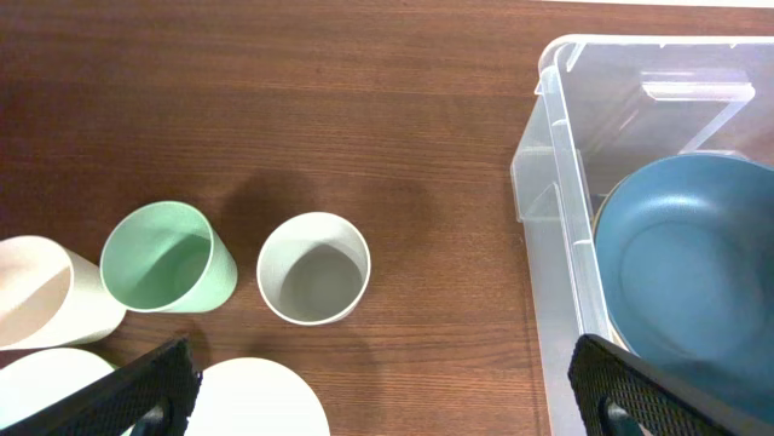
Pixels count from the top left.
**Question:** Checking alignment with the green cup @ column 167, row 267: does the arm go left or right?
**Answer:** Going by the photo, left.

**Question:** Needed: the hand-frame displacement taking the fingertips to the container @ column 648, row 97. In cm, please.
**Answer:** Head 20.4 centimetres to the right, 2.3 centimetres up and 24.6 centimetres forward.

**Question:** Could you tell me how far to the left or right the white cup @ column 312, row 268 is from the fingers? In cm, please.
**Answer:** Probably 6.8 centimetres to the left.

**Question:** How far forward is the white cup @ column 312, row 268, measured from the fingertips along where the gripper points? In cm, please.
**Answer:** That'd be 22.4 centimetres.

